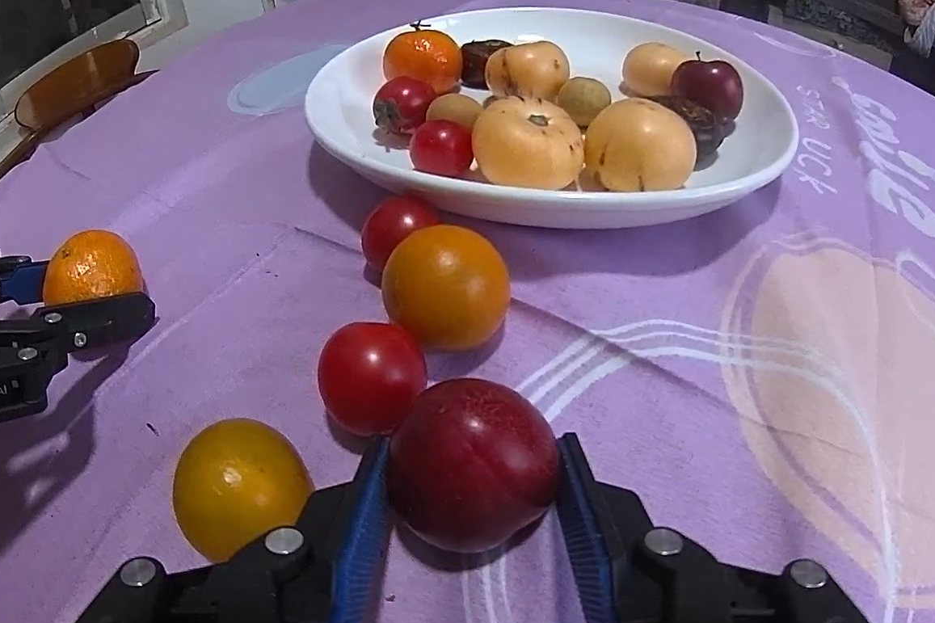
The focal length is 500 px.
Counting the yellow-orange citrus at pixel (242, 489) and the dark red plum at pixel (472, 465), how many lie further left in the image than the dark red plum at pixel (472, 465): one or none?
One
After turning the image a quarter turn clockwise, would the orange fruit at pixel (445, 287) sit below or above the yellow-orange citrus at pixel (242, 489)?
Below
